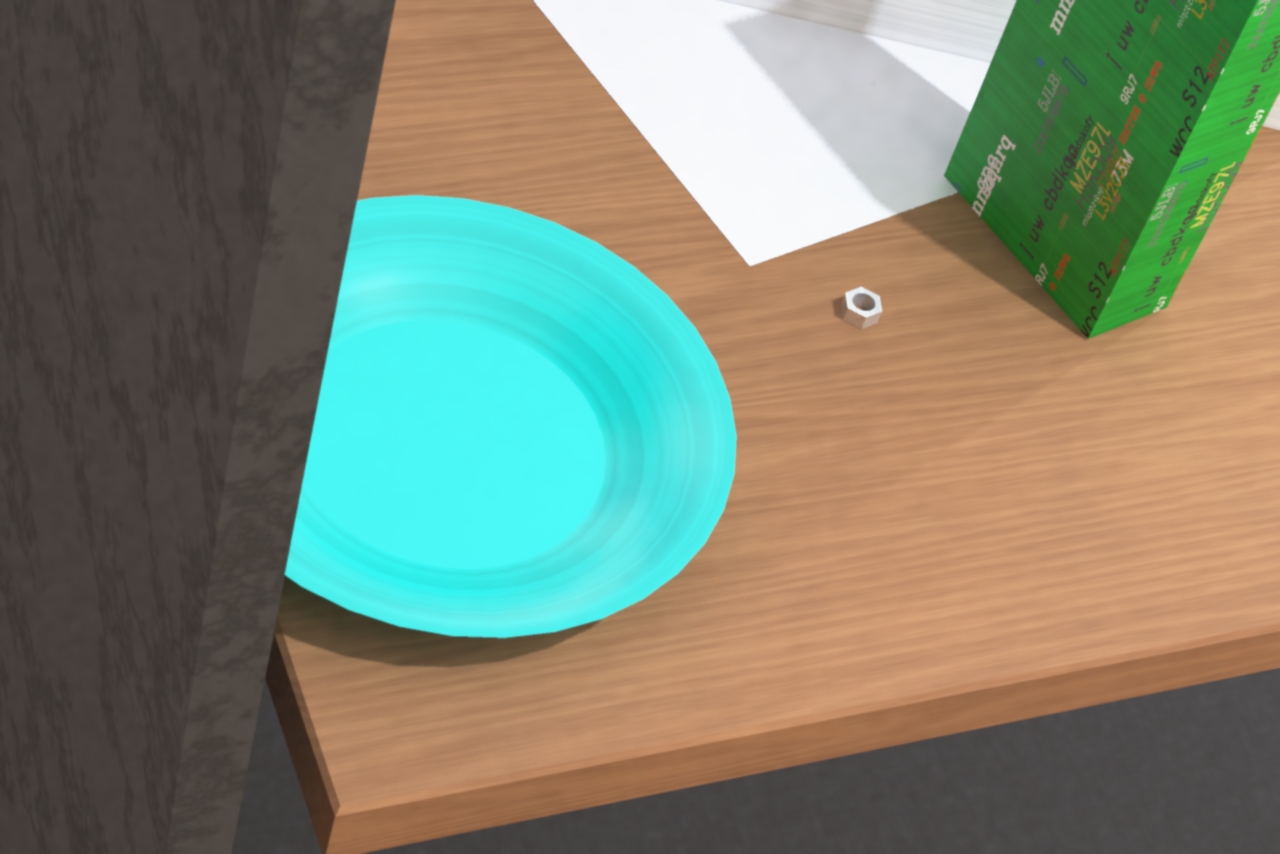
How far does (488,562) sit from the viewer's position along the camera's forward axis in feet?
2.96

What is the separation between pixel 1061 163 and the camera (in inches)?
39.81

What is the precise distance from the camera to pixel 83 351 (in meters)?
0.81

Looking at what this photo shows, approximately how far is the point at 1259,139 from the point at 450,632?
445 mm

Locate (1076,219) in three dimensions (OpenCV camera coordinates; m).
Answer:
(0.158, -0.075, 1.014)

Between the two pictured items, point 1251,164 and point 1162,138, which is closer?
point 1162,138

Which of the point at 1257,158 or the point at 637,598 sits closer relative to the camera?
the point at 637,598

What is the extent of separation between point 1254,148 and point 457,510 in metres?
0.40

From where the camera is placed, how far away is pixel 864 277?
1028mm

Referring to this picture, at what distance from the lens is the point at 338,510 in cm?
90.3

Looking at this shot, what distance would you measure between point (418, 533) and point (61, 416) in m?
0.12

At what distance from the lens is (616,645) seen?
89.7cm

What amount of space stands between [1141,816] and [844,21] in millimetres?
806

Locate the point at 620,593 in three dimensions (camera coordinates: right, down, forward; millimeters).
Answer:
(-6, 52, 883)

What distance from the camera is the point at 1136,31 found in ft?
3.14

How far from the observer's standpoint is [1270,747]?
5.982 ft

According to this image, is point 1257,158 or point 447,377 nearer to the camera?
point 447,377

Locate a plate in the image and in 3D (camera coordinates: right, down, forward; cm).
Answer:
(504, 427), at (-4.5, 0.0, 94.0)
